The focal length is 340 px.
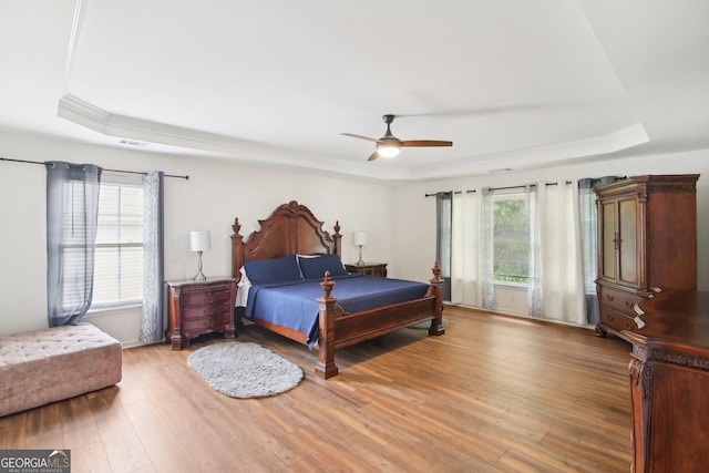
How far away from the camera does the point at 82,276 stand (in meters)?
3.66

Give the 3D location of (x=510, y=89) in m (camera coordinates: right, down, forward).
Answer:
(1.27, -1.20, 2.78)

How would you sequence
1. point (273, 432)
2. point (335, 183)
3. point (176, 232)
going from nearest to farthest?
point (273, 432), point (176, 232), point (335, 183)

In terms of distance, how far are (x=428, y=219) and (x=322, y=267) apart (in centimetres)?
251

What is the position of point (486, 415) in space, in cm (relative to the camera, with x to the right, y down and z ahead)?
(99, 135, 255)

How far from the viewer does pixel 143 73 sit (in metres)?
2.50

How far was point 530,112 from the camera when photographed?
3.31 metres

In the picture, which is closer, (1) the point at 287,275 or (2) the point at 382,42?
(2) the point at 382,42

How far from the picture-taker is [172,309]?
4.04m

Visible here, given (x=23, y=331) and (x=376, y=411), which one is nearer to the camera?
(x=376, y=411)

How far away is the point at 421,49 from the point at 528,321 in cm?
451

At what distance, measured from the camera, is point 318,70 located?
2471mm

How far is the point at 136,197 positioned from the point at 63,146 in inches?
33.0

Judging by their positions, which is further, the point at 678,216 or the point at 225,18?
the point at 678,216

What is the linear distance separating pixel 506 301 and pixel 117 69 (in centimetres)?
582

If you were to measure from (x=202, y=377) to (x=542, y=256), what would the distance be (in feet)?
16.0

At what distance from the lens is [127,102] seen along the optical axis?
3031 mm

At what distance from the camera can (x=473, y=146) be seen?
4.65 meters

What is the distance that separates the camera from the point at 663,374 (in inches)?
53.4

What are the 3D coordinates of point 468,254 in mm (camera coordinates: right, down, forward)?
(2027, 316, 6086)

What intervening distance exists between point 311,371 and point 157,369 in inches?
60.7

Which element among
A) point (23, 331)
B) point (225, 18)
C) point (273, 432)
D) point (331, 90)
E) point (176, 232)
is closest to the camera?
point (225, 18)

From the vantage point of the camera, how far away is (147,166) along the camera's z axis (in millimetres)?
4172
